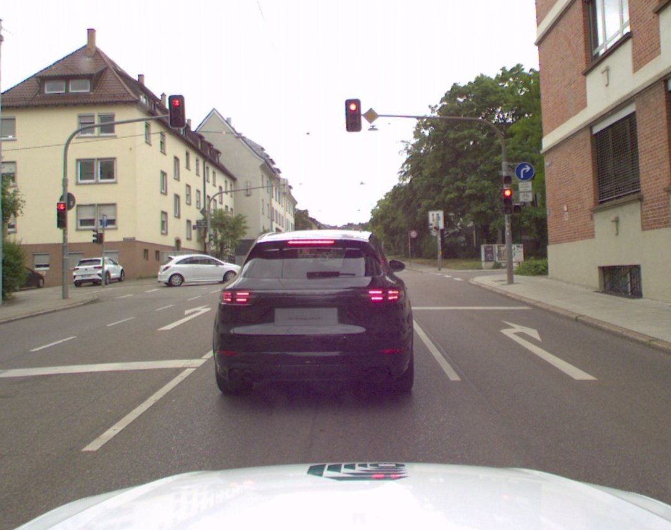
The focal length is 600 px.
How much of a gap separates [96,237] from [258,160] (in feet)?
109

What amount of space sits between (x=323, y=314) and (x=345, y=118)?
14.6 metres

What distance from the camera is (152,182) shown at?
40.7 metres

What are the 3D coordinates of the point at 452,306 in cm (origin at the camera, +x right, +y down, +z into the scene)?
(276, 94, 1407)

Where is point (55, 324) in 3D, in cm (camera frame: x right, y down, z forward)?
(-627, 129, 1365)

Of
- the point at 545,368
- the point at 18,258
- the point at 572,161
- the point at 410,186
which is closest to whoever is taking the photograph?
the point at 545,368

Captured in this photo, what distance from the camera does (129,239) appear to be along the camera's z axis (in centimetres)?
3768

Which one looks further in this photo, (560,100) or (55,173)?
(55,173)

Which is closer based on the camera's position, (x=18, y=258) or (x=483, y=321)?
(x=483, y=321)

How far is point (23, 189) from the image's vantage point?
37933mm

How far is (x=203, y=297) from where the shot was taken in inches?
764

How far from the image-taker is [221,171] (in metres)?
62.3

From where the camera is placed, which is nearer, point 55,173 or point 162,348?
point 162,348

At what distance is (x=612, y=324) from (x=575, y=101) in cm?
911

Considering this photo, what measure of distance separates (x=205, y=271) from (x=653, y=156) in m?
20.1

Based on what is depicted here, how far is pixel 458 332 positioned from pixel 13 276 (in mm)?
14750

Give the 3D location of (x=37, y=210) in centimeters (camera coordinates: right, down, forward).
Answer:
(-1876, -344, 3793)

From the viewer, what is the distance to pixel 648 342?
8520 mm

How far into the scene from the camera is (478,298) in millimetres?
15943

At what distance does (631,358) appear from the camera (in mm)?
7660

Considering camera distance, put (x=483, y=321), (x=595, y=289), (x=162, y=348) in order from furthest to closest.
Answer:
(x=595, y=289)
(x=483, y=321)
(x=162, y=348)

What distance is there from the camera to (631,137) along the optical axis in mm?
13910

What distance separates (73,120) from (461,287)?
29.4 m
